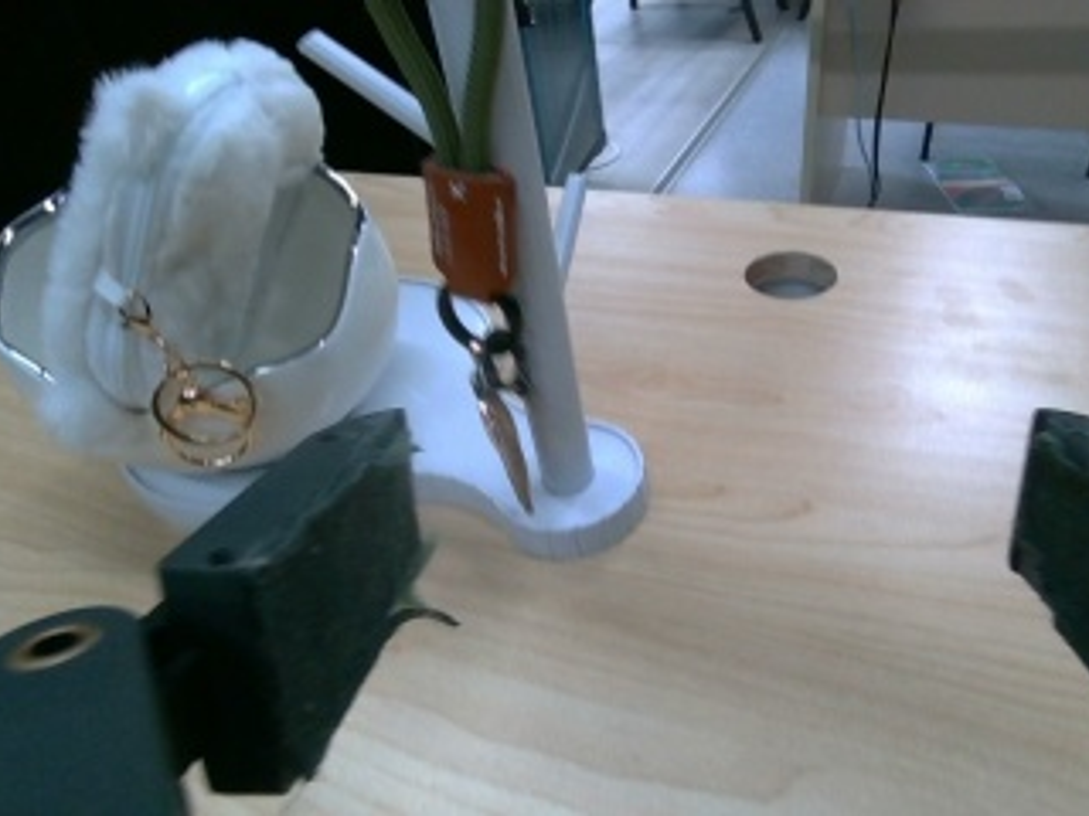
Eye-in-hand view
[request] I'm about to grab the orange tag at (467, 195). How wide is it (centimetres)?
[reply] 2.1
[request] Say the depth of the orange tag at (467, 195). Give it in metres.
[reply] 0.185
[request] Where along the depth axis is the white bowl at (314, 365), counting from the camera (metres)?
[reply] 0.256
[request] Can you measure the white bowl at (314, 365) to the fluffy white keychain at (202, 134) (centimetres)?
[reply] 7.9
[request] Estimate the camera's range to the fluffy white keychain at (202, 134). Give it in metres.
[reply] 0.213
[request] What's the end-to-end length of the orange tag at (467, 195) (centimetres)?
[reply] 3.4
